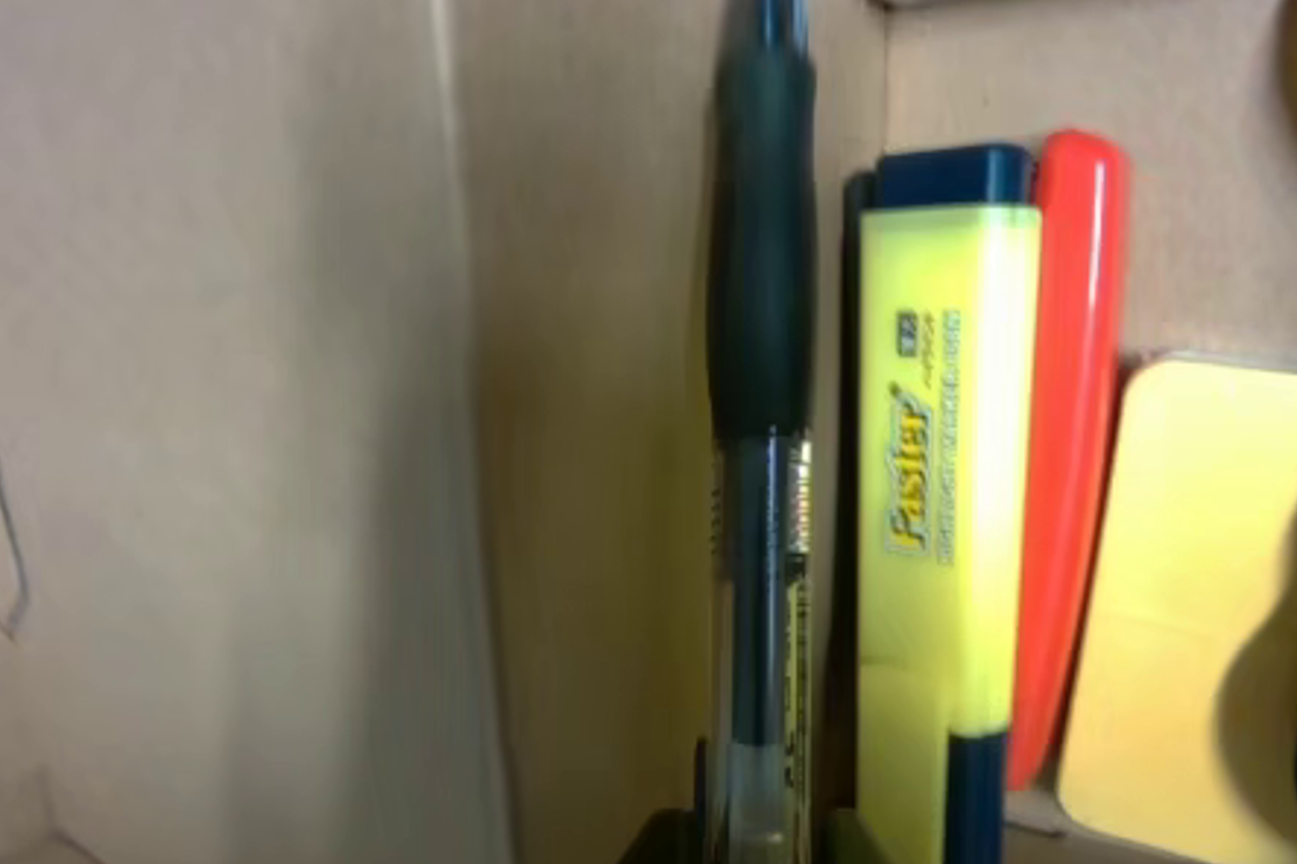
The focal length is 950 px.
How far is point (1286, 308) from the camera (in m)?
0.14
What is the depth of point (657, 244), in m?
0.10
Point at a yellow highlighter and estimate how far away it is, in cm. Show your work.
Location: (950, 256)
Opposite edges: (863, 562), (1021, 564)
Size in pixels = sqrt((1021 - 863)**2 + (564 - 562)**2) = 158 px
Physical size ~ 2.2 cm
Depth = focal length * physical size / size in pixels = 950 * 2.2 / 158 = 13.2 cm
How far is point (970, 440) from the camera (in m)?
0.13
